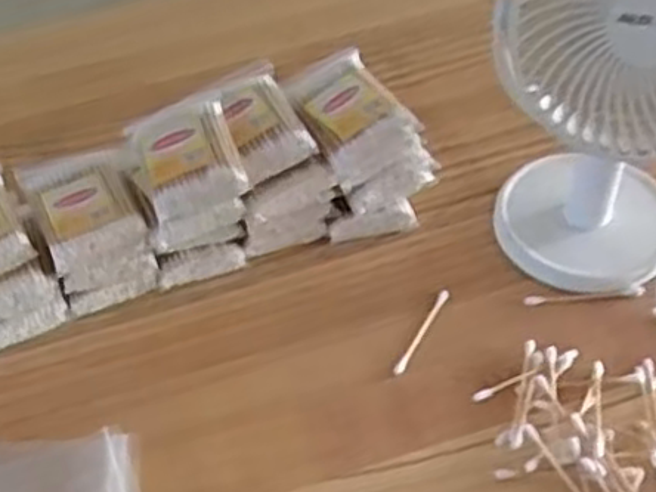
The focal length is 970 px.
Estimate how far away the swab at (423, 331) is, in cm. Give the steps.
Edges: (447, 290), (395, 376)
Real size ≈ 6.2 cm
Size in the image = √((447 - 395)² + (376 - 290)²) = 100 px
Distance = focal length · real size / size in the image = 970 · 6.2 / 100 = 60.1 cm
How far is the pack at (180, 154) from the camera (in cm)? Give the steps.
Edges: (131, 180), (233, 141)
Real size ≈ 6.7 cm
Size in the image = √((233 - 131)² + (180 - 141)²) = 109 px
Distance = focal length · real size / size in the image = 970 · 6.7 / 109 = 59.6 cm
